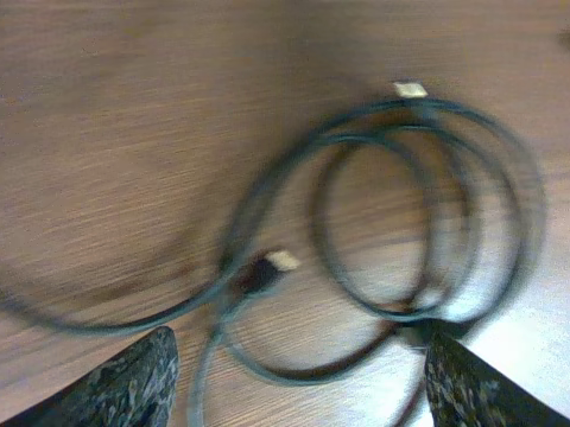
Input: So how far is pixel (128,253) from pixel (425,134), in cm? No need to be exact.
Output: 20 centimeters.
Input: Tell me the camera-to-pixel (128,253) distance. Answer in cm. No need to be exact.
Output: 20 centimeters.
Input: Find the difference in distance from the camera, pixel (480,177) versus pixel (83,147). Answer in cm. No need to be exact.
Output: 8 centimeters.
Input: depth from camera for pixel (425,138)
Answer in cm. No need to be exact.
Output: 26 centimeters.
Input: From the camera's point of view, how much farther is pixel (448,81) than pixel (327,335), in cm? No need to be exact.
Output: 4 centimeters.
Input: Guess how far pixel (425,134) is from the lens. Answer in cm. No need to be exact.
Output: 26 centimeters.
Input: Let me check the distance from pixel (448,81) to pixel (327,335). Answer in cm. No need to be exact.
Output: 19 centimeters.
